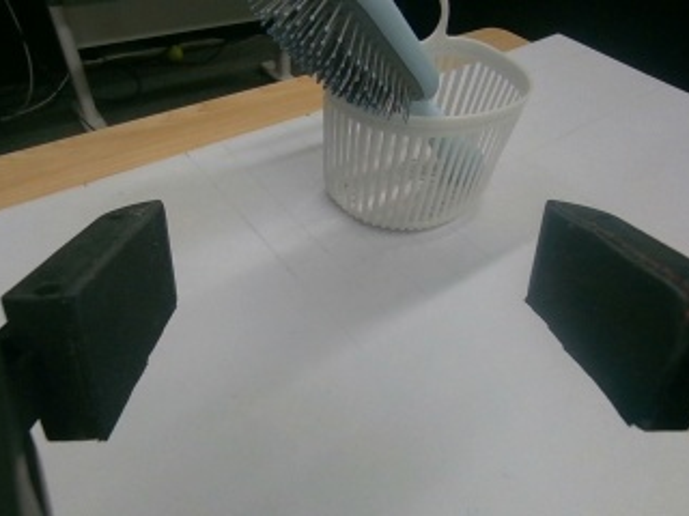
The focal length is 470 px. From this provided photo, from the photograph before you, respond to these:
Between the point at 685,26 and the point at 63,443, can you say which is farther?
the point at 685,26

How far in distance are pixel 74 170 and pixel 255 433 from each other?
278 millimetres

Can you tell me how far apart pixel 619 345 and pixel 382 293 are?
0.213 meters

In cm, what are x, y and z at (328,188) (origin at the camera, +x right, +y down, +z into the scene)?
(-1.2, -5.2, 34.5)

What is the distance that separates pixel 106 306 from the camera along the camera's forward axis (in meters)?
0.074

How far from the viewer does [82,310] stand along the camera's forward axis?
0.066 m

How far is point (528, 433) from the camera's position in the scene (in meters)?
0.240

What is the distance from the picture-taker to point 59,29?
4.243 feet

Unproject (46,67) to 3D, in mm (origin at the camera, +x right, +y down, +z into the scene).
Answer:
(-984, -629, 1500)

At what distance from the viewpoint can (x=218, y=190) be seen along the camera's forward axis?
13.64 inches

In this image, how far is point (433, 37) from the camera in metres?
0.334

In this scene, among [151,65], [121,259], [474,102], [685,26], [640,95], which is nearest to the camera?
[121,259]

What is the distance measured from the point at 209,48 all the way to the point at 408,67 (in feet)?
6.662

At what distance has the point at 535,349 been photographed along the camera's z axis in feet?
0.912

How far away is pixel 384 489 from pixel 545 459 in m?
0.083

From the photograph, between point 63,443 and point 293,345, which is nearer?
point 63,443

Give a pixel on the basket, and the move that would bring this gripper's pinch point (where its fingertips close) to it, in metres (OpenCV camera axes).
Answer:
[423, 145], offset (0.044, -0.061, 0.166)

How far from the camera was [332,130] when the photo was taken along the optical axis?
30.0cm
